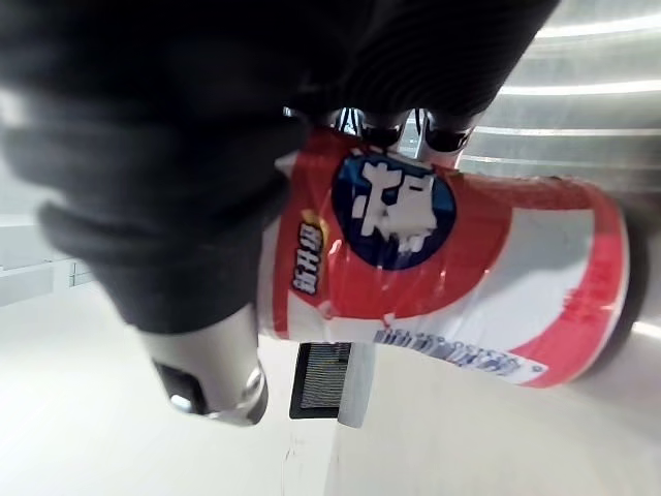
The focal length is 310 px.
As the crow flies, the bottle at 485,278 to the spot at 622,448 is 81 millimetres.
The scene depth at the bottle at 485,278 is 82 millimetres.
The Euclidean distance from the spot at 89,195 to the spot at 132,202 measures 7 millimetres.
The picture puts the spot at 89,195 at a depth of 48 millimetres.
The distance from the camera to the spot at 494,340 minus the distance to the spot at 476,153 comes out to -92 millimetres.
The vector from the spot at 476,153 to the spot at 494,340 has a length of 130 millimetres.
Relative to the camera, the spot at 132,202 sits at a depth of 48 millimetres.
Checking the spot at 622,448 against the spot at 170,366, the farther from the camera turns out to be the spot at 622,448.
